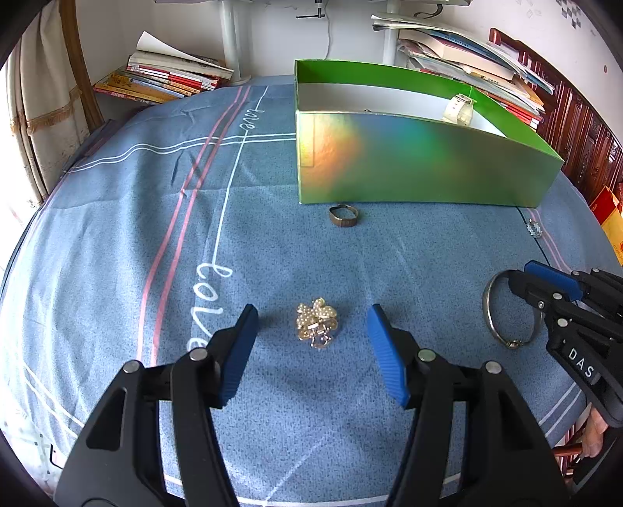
The shiny green box located at column 421, row 168 appears at a camera distance of 14.9 cm.
The blue cloth located at column 117, row 254 lies at roughly 14.9 cm from the camera.
The surface at column 249, row 79 sits 43.5 cm from the camera.
The difference in camera distance, the surface at column 400, row 112 minus the surface at column 153, row 167, is 7.3 cm.
